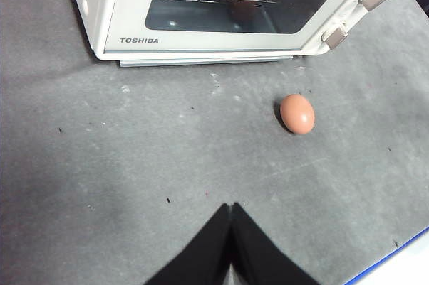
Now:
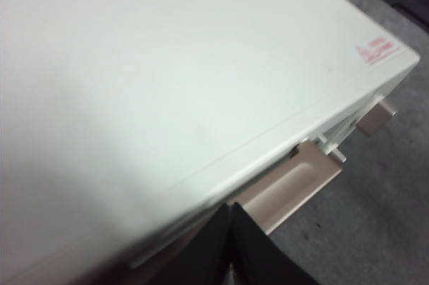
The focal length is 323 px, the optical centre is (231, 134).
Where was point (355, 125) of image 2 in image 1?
[363, 3]
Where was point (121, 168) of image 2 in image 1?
out of view
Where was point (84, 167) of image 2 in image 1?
out of view
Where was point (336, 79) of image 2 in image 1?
out of view
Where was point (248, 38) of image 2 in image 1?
out of view
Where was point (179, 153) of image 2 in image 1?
out of view
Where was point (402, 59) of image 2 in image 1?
out of view
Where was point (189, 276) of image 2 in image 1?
on the gripper
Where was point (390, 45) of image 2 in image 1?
out of view
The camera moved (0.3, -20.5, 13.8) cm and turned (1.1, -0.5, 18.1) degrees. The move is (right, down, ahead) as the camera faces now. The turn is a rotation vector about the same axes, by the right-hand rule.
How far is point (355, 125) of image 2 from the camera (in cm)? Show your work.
In image 1: (363, 3)
Lens distortion: small
With the camera's turn undone = (363, 3) rotated by (-1.1, 0.5, -18.1) degrees = (319, -25)
Disparity in y = -25 − 125 = -150 px
Pixels from centre = -25 − 134 = -159 px
Depth = (focal length × move down − pixels from centre × move ahead) / disparity = (323 × (-20.5) − (-159) × 13.8) / (-150) = (-6621.5 − (-2194.2)) / (-150) = -4427.3 / (-150) = 29.5 cm
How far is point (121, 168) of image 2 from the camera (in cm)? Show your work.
In image 1: out of view, so can't triangulate
Depth by eye ≈ 13.4 cm
